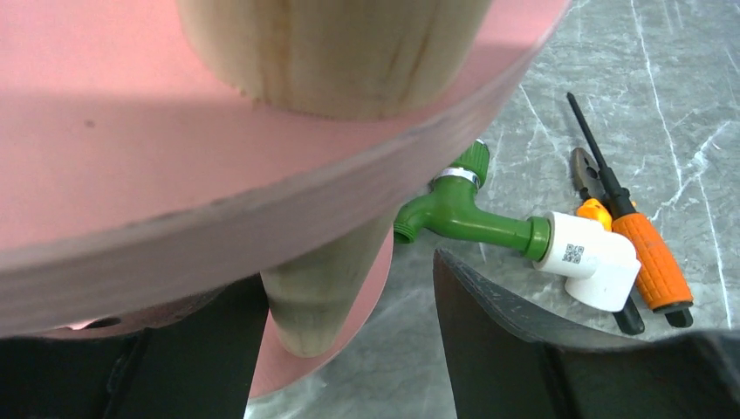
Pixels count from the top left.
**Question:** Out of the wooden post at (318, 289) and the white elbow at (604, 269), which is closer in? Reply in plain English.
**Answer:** The wooden post, I think.

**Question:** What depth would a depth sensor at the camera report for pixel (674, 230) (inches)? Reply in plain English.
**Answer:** It's 11.5 inches away.

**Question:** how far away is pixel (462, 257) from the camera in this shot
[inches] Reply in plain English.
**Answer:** The camera is 9.8 inches from pixel (462, 257).

